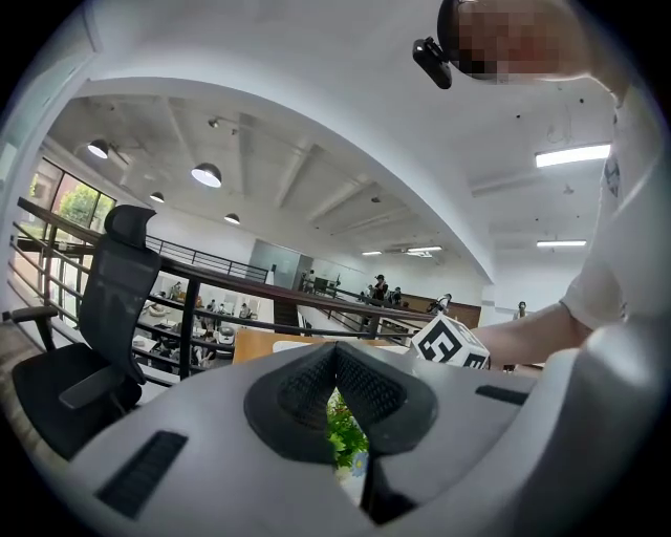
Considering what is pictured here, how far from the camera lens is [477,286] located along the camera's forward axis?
13.166ft

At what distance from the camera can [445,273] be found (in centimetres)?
495.3

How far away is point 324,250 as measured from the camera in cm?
704.8

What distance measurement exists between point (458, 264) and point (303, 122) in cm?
599.7

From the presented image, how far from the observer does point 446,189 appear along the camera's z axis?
1797mm

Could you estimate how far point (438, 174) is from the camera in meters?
1.710

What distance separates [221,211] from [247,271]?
8.428ft

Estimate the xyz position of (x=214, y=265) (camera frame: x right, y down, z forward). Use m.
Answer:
(-4.581, 0.016, 5.246)

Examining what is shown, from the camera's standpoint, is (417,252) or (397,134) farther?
(417,252)

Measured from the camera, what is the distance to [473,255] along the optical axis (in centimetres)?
224.8

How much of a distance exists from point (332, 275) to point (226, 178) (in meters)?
5.603

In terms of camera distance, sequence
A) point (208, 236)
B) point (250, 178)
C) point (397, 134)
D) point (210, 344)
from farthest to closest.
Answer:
1. point (208, 236)
2. point (250, 178)
3. point (397, 134)
4. point (210, 344)

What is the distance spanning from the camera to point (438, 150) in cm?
170.6

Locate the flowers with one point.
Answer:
(341,431)

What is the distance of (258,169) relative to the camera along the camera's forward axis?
12.709 ft

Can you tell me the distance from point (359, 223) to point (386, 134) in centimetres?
418.5

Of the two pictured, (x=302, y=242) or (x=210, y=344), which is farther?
(x=302, y=242)

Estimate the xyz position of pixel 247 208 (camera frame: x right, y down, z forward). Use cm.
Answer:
(-336.8, -225.9, 558.6)
